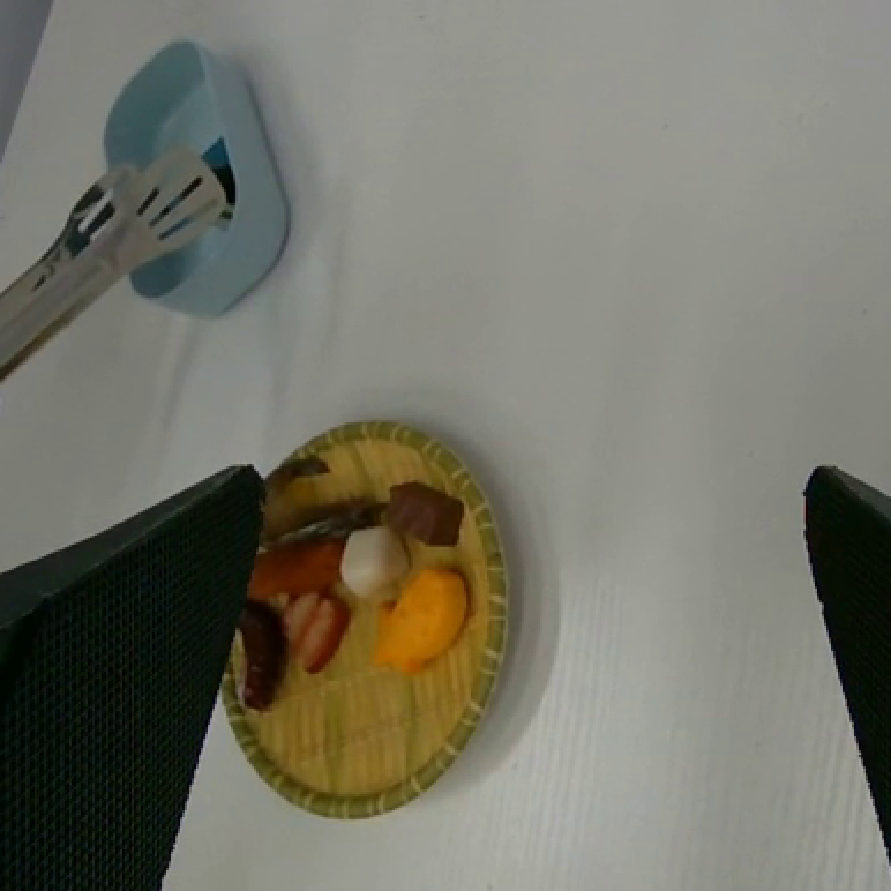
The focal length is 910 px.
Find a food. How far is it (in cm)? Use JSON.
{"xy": [423, 624], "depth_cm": 39.1}
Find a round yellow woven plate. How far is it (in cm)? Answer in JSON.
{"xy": [356, 739], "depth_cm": 41.0}
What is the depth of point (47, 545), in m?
0.593
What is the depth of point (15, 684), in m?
0.080
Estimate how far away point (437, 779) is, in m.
0.374
